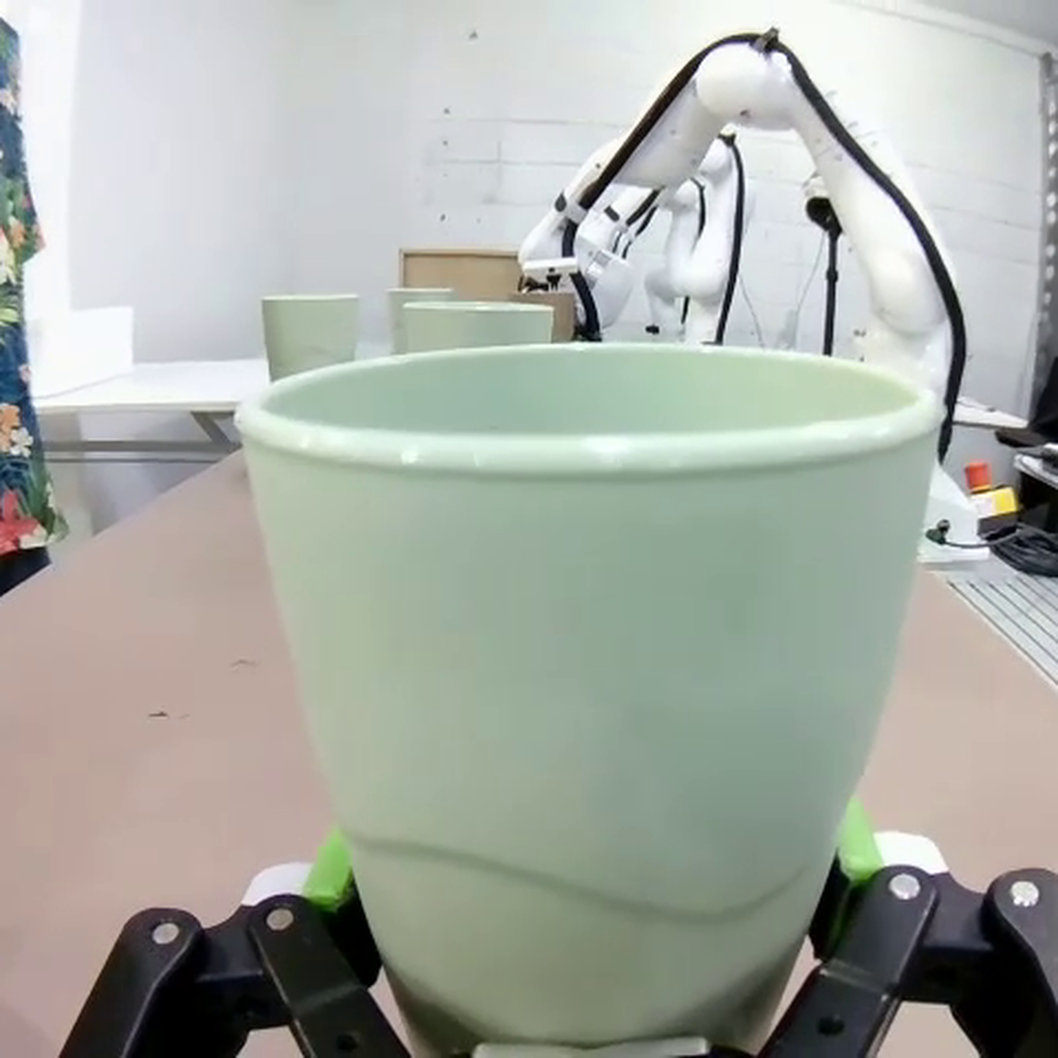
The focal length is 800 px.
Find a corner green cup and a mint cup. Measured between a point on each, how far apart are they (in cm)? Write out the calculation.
Corner green cup: pixel (307, 329), depth ≈ 65.0 cm
Mint cup: pixel (591, 583), depth ≈ 5.9 cm
Gap across the image ≈ 26.1 cm
Depth gap = 65.0 - 5.9 = 59.1 cm
Straight-line distance = √(gap across the image² + depth gap²) = √(26.1² + 59.1²) = 64.6 cm
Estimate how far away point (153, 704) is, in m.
0.325
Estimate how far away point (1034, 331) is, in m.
3.324
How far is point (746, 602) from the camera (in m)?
0.061
